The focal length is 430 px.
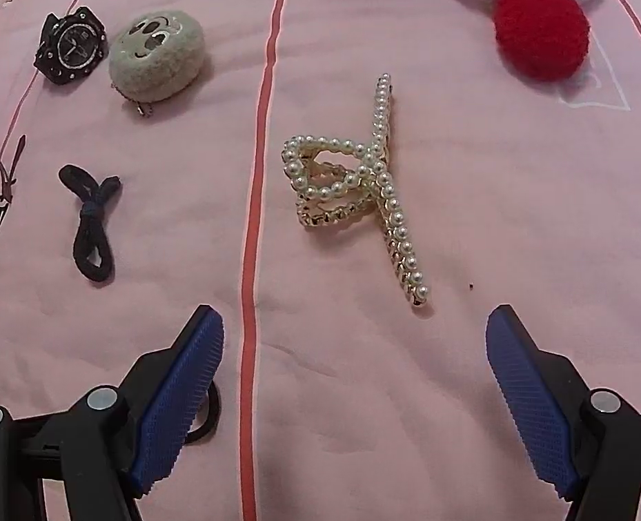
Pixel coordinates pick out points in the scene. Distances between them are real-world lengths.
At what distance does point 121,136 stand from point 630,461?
291 millimetres

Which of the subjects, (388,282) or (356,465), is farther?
(388,282)

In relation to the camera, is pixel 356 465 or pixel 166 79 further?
pixel 166 79

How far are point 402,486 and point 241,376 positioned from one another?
0.261 feet

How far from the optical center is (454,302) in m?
0.164

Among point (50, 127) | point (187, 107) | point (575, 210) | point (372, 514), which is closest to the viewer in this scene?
point (372, 514)

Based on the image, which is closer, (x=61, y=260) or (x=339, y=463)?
(x=339, y=463)

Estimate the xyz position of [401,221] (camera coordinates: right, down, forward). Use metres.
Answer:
(0.032, -0.015, 0.164)

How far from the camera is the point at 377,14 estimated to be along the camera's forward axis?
9.27 inches

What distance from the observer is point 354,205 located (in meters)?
0.186

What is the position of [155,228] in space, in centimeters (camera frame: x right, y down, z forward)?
(-8.7, -1.5, 21.2)

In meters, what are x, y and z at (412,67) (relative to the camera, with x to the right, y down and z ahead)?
(0.050, -0.105, 0.212)

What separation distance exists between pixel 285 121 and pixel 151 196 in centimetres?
8.5

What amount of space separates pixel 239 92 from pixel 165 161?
0.198 ft

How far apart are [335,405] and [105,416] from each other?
103 mm

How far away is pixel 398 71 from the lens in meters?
0.213

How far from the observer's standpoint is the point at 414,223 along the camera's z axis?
18.0cm

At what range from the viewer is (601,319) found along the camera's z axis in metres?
0.146

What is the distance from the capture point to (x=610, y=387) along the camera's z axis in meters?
0.135

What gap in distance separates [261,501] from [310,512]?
20mm

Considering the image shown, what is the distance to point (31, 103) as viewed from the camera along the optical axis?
0.293 meters

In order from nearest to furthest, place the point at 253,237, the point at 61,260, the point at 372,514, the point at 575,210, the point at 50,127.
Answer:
the point at 372,514
the point at 575,210
the point at 253,237
the point at 61,260
the point at 50,127

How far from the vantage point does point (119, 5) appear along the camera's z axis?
318 millimetres
